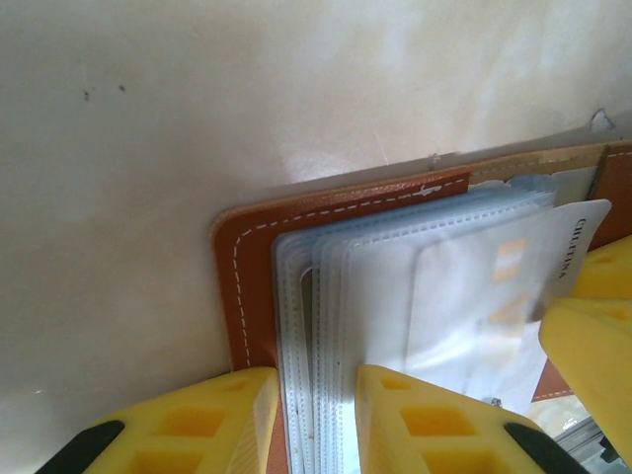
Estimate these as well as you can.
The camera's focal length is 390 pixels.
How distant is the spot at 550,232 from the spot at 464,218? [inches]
1.2 in
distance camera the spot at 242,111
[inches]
2.5 in
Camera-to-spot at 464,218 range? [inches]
3.2 in
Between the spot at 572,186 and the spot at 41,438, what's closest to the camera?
the spot at 41,438
